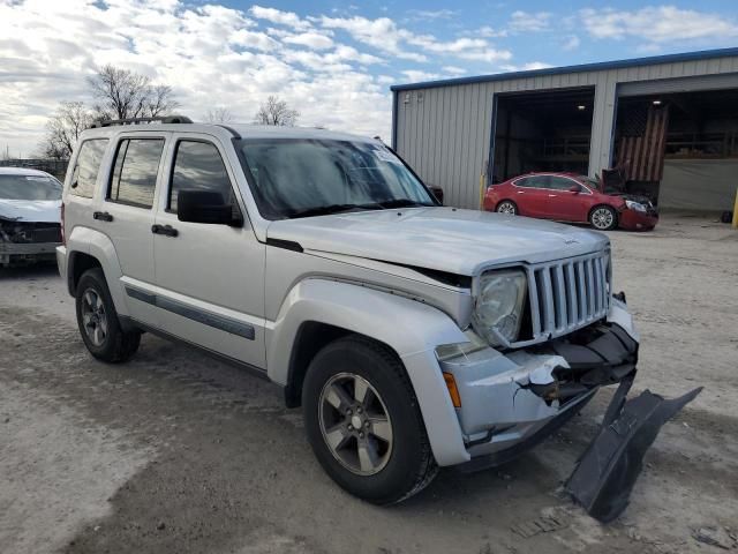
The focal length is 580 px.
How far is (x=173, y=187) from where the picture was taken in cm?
404

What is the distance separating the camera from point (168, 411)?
4.09 metres

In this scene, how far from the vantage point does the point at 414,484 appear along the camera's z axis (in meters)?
2.73

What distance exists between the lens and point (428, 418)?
2.55 meters

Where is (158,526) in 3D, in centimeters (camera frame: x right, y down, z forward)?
(-100, 119, 279)

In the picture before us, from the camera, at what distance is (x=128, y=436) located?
369cm

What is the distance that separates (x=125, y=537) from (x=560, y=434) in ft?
8.53

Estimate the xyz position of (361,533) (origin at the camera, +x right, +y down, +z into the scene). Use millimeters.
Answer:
(-35, 1207, 2748)

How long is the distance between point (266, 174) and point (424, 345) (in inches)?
66.4

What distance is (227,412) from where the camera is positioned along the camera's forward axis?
13.4ft

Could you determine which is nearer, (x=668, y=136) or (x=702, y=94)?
(x=702, y=94)

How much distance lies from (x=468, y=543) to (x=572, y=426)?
1.50 meters

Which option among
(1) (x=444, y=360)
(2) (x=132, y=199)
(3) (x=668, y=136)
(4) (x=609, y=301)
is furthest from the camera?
(3) (x=668, y=136)

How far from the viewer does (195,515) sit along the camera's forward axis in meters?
2.88

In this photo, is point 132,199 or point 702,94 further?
point 702,94

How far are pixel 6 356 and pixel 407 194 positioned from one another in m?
3.88

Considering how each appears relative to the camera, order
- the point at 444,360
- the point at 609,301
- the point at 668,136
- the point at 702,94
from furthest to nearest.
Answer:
the point at 668,136
the point at 702,94
the point at 609,301
the point at 444,360

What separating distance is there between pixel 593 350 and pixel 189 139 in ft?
9.46

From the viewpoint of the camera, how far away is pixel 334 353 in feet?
9.56

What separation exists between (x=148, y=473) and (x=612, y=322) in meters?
2.80

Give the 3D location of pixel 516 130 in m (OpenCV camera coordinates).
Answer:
(7.01, -6.96, 27.86)

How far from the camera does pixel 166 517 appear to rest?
286 cm

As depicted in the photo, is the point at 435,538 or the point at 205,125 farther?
the point at 205,125
